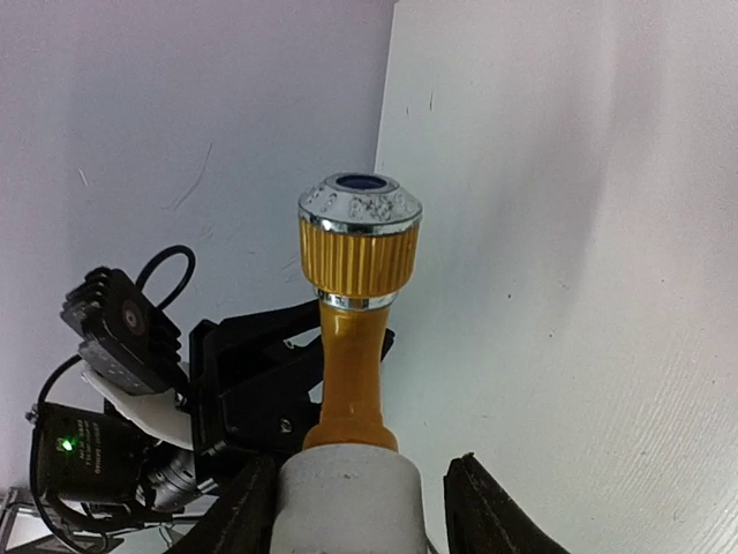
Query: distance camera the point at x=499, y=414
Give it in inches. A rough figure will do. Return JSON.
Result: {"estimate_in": 13}
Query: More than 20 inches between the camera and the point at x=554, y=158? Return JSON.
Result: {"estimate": false}
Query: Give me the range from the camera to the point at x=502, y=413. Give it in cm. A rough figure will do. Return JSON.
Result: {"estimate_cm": 33}
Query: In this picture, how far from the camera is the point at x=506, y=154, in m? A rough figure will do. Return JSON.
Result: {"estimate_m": 0.33}
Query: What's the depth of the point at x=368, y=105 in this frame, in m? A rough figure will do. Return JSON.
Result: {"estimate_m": 0.60}
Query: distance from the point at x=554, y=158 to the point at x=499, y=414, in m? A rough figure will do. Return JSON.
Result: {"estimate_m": 0.23}
